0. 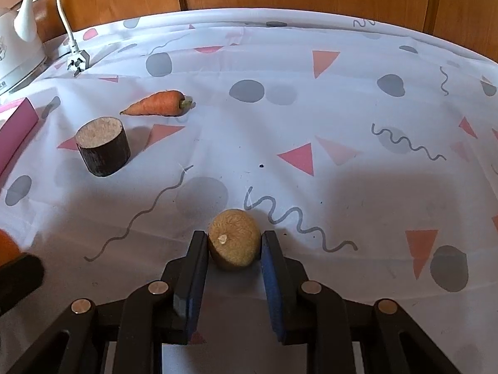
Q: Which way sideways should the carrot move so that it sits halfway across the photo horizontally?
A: right
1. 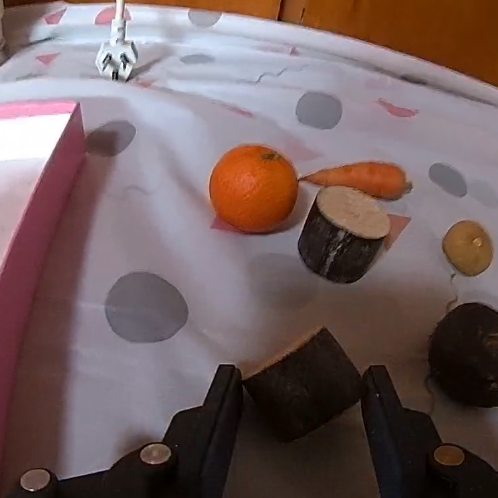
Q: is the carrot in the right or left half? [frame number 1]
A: right
